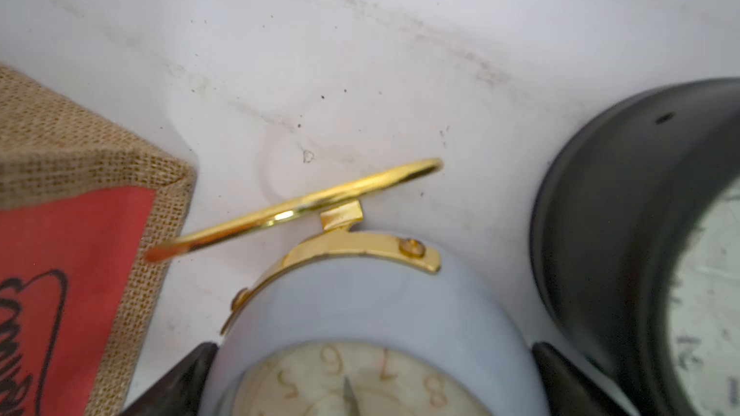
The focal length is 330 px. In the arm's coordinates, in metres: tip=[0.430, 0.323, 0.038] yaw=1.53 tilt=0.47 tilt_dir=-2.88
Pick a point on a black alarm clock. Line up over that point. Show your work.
Black alarm clock: pixel (691, 214)
Spot straight below the gripper: (374, 365)
Error right in the image ≈ 0.060 m
Error up in the image ≈ 0.045 m
Image right, in the arm's axes = (cos(yaw), sin(yaw)) = (cos(1.53), sin(1.53)) = (0.041, 0.999)
Image up, in the arm's axes = (-sin(yaw), cos(yaw)) = (-0.999, 0.041)
Move = error right × image right + error up × image up = 0.060 × (0.041, 0.999) + 0.045 × (-0.999, 0.041) = (-0.042, 0.062) m
Target = tip + move = (0.430, 0.323) + (-0.042, 0.062) = (0.388, 0.385) m
Distance to move = √((-0.042)² + 0.062²) = 0.075 m
Already lined up (within 0.02 m)? 0.075 ≥ 0.02, so no
